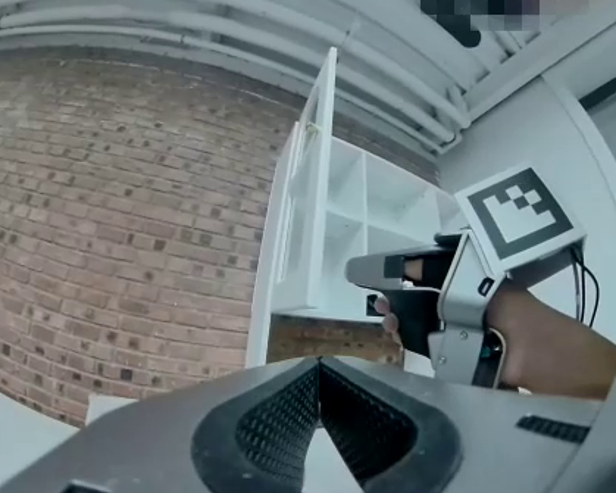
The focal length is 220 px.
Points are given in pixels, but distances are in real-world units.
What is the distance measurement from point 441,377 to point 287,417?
11.0 centimetres

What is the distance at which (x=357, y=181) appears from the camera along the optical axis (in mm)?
824

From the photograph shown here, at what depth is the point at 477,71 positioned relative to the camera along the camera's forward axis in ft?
3.737

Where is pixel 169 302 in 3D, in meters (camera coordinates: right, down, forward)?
(-0.483, 0.192, 0.695)

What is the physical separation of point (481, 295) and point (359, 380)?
8.5cm

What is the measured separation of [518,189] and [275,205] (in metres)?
0.675

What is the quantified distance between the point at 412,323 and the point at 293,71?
1.406 meters

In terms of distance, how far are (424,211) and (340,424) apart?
42.50 inches

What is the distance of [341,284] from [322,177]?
516mm

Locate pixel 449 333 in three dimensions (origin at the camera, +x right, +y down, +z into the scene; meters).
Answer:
(0.094, 0.058, 0.126)

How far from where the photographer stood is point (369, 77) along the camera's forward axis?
42.56 inches

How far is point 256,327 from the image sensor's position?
0.594m

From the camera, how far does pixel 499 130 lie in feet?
3.930

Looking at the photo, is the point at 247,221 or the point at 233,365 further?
the point at 247,221

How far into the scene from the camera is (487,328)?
10.8cm

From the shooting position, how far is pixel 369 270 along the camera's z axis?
0.189 m

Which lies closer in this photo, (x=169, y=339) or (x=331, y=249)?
(x=169, y=339)

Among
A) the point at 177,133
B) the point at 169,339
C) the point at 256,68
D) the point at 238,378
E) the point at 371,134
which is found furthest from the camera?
the point at 371,134

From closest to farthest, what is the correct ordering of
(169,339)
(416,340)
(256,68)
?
(416,340) < (169,339) < (256,68)

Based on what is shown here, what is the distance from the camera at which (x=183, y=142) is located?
0.867 metres

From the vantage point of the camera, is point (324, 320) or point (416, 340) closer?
point (416, 340)

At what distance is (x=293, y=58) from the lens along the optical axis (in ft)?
3.370

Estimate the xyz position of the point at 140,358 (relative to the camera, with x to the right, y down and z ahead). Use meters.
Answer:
(-0.569, 0.373, 0.602)
